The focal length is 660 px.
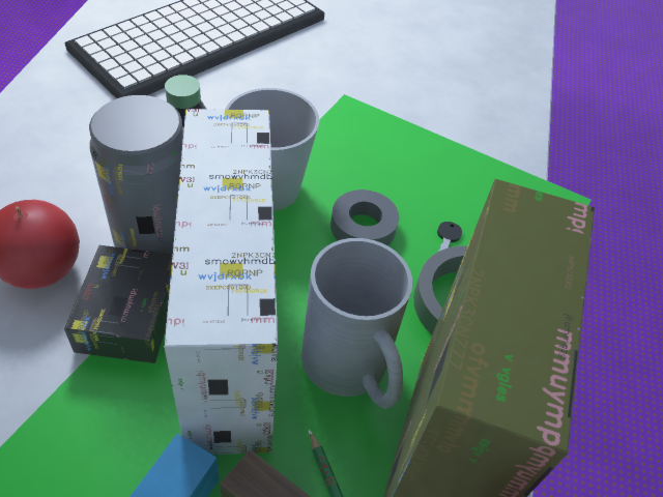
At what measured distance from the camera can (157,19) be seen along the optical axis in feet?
2.651

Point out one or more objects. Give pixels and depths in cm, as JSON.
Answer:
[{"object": "box", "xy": [501, 355], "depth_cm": 31.0}, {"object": "mug", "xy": [350, 339], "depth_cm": 45.7}, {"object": "keyboard", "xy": [184, 40], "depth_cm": 78.5}]

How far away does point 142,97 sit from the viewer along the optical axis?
518 mm

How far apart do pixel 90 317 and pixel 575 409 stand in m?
0.994

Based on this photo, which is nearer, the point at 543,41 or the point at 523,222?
the point at 523,222

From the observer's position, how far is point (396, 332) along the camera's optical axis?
479mm

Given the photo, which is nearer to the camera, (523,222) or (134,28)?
(523,222)

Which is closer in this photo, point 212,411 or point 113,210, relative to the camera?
point 212,411

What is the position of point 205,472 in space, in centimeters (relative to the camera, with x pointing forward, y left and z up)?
(43.1, 8.3, -14.8)

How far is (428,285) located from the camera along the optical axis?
0.571 meters

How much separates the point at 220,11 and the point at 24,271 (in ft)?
1.506

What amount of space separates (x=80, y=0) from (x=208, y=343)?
1897 millimetres

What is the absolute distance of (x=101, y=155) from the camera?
0.490 metres

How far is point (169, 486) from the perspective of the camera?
16.64 inches

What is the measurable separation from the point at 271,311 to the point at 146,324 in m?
0.166

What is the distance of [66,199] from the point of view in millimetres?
627

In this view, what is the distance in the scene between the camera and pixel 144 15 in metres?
0.809

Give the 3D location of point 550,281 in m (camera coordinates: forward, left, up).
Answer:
(0.342, -0.112, -0.017)
